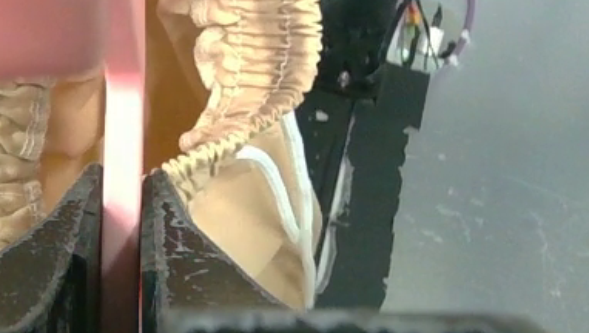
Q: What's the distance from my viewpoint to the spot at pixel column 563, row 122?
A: About 66.4 cm from the camera.
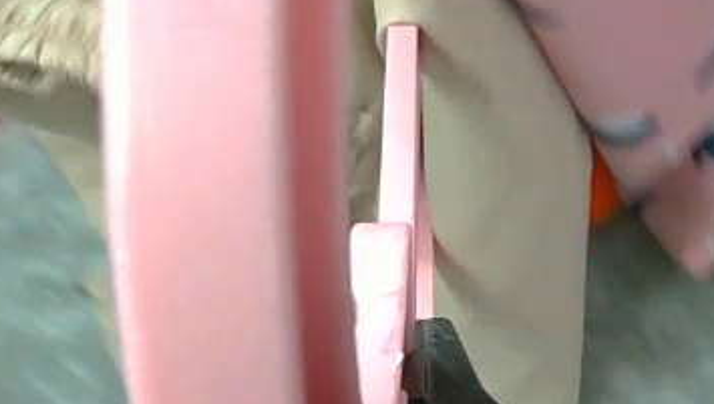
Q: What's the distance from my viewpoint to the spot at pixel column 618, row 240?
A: About 42.0 cm from the camera.
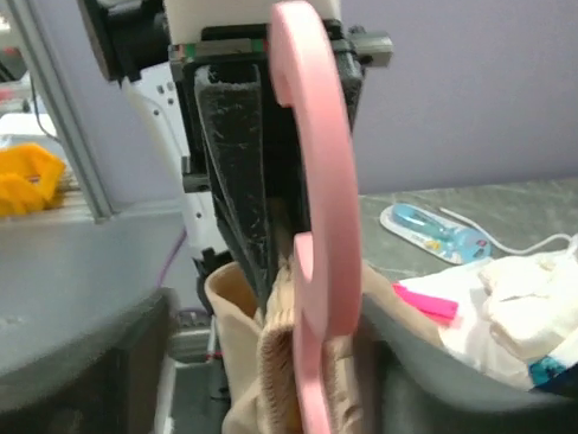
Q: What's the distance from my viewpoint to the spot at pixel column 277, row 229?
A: About 20.5 cm from the camera.
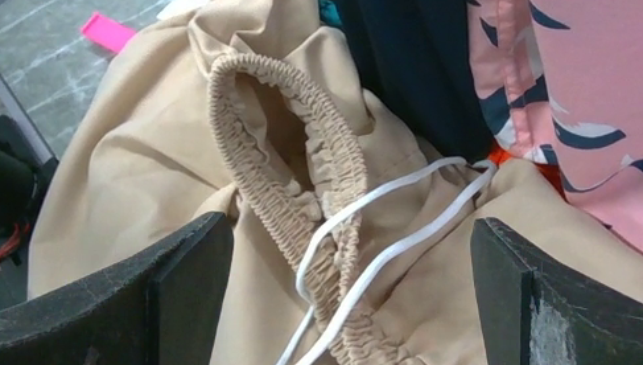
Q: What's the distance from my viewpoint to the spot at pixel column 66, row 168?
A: About 45.5 cm from the camera.
